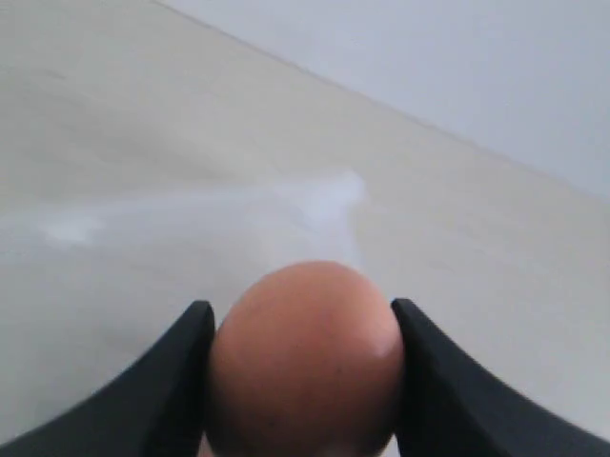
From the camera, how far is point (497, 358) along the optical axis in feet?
1.30

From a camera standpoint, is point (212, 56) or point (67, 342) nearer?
point (67, 342)

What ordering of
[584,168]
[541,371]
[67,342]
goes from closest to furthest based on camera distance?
[67,342] < [541,371] < [584,168]

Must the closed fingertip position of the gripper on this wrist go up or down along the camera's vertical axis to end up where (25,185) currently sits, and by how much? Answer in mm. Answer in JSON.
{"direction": "up", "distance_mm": 47}

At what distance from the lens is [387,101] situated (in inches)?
18.24

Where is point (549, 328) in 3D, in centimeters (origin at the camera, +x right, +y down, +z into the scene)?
(22.5, 11.0, 43.3)

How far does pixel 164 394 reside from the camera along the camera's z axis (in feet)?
0.26

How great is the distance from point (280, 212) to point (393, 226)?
10.5cm

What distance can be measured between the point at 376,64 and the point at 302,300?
37.4cm

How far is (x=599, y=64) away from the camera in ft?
1.23

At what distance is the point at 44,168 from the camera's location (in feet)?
1.02

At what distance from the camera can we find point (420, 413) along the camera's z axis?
9.0 cm

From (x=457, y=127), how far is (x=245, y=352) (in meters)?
0.44

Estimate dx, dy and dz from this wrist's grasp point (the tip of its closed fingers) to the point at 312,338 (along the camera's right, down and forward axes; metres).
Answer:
(0.002, -0.009, -0.036)

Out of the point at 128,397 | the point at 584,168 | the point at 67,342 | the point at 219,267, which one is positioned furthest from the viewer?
the point at 584,168

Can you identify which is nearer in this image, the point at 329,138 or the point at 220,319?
the point at 220,319

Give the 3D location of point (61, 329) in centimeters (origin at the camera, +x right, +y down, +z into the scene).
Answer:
(-14.0, 7.0, 27.4)

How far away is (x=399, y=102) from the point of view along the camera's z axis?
0.46 metres

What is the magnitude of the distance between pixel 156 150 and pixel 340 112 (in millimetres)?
177

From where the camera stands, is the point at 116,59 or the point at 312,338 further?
the point at 116,59

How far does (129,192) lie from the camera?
1.066 feet

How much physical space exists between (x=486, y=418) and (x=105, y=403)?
5.8 centimetres

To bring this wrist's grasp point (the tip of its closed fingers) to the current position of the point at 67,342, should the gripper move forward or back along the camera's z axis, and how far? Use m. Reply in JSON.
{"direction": "forward", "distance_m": 0.153}

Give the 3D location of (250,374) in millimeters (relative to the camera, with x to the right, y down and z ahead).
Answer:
(-9, 30, 84)

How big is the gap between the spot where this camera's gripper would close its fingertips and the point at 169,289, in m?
0.21

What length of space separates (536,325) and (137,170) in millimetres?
366

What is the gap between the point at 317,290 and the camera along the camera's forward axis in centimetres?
9.1
